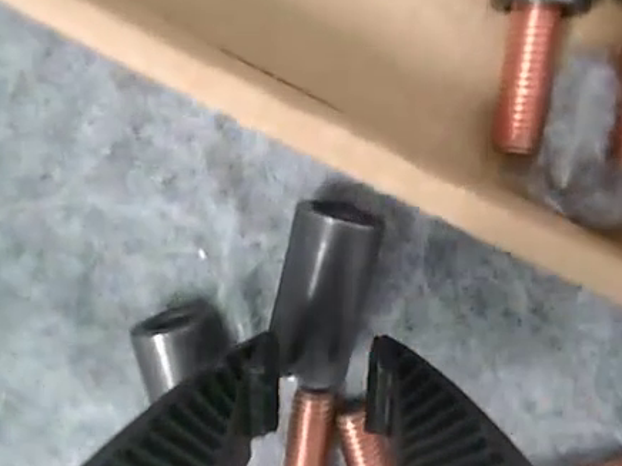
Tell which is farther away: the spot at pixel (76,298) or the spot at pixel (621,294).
The spot at pixel (76,298)
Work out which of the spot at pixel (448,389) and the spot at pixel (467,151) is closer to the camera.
The spot at pixel (448,389)
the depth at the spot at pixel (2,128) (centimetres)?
14.4 cm
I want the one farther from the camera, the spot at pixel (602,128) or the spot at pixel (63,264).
The spot at pixel (63,264)
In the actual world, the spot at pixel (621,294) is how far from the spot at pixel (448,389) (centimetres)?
3.2 cm
